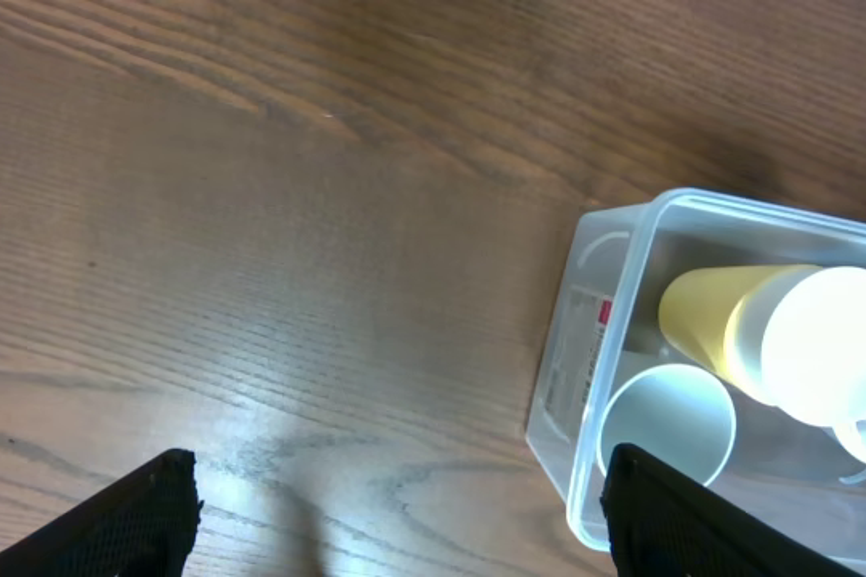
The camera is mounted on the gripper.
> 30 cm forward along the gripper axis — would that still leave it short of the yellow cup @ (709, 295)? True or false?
False
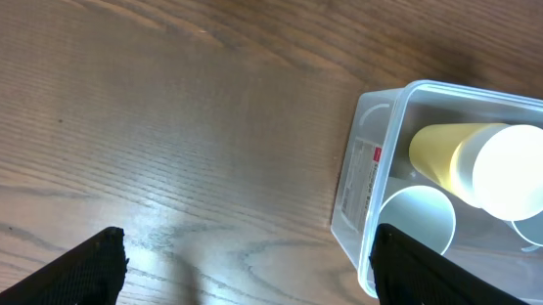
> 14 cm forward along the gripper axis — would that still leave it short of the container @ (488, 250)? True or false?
True
